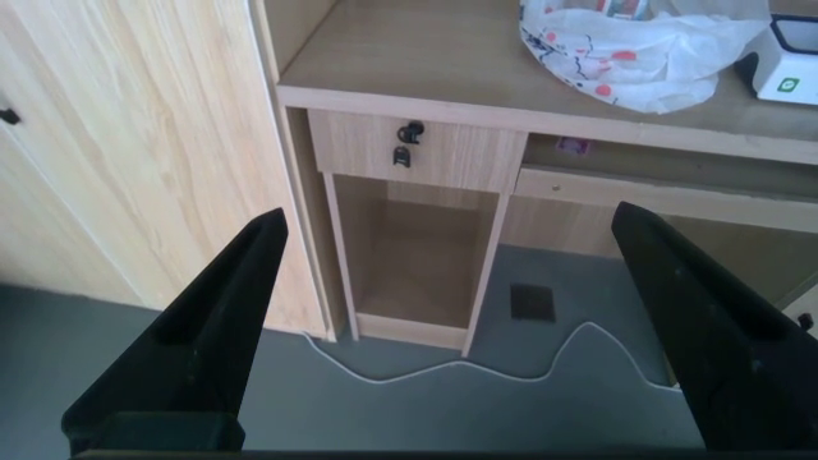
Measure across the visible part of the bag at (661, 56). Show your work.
True span ~ 23.6 cm
Opposite edges: (536, 56), (739, 56)
Span in the image = 739 - 536 = 203 px
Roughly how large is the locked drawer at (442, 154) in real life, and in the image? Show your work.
True span ~ 28.4 cm
Opposite edges: (314, 140), (521, 163)
Span in the image = sqrt((521 - 314)**2 + (163 - 140)**2) = 208 px
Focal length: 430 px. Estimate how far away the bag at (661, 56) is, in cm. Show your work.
Depth = focal length * true span / span in the image = 430 * 23.6 / 203 = 50.0 cm
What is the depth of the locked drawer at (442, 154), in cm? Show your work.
Depth = focal length * true span / span in the image = 430 * 28.4 / 208 = 58.7 cm
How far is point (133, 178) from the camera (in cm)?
67.9
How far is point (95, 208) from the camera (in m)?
0.755
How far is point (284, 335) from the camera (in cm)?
103.8
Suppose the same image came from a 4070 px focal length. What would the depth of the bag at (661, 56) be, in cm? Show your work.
Depth = focal length * true span / span in the image = 4070 * 23.6 / 203 = 473.2 cm
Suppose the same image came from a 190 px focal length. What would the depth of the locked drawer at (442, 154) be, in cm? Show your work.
Depth = focal length * true span / span in the image = 190 * 28.4 / 208 = 25.9 cm
